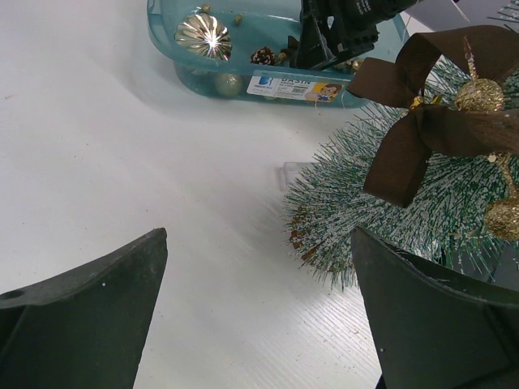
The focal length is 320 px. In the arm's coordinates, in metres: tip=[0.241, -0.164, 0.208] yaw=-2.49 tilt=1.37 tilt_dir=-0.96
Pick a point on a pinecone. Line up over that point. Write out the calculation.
Pinecone: pixel (263, 56)
Going straight down, the gripper lands at: (222, 303)
Error right in the picture ≈ 0.037 m
Error up in the picture ≈ 0.334 m
Picture right, in the arm's axes = (cos(yaw), sin(yaw)) = (cos(-2.49), sin(-2.49)) = (-0.795, -0.606)
Picture up, in the arm's axes = (-sin(yaw), cos(yaw)) = (0.606, -0.795)
Move = error right · picture right + error up · picture up = 0.037 · (-0.795, -0.606) + 0.334 · (0.606, -0.795) = (0.173, -0.288) m
Target = tip + move = (0.241, -0.164) + (0.173, -0.288) = (0.414, -0.452) m
Length of the move = √(0.173² + (-0.288)²) = 0.336 m
Lined up before the move (within 0.02 m)? 0.336 ≥ 0.02, so no
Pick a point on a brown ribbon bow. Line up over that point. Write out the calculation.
Brown ribbon bow: pixel (436, 129)
Going straight down, the gripper lands at: (222, 303)
Error right in the picture ≈ 0.066 m
Error up in the picture ≈ 0.032 m
Picture right, in the arm's axes = (cos(yaw), sin(yaw)) = (cos(-2.49), sin(-2.49)) = (-0.795, -0.606)
Picture up, in the arm's axes = (-sin(yaw), cos(yaw)) = (0.606, -0.795)
Move = error right · picture right + error up · picture up = 0.066 · (-0.795, -0.606) + 0.032 · (0.606, -0.795) = (-0.033, -0.065) m
Target = tip + move = (0.241, -0.164) + (-0.033, -0.065) = (0.208, -0.229) m
Length of the move = √((-0.033)² + (-0.065)²) = 0.073 m
Lined up before the move (within 0.02 m)? 0.073 ≥ 0.02, so no
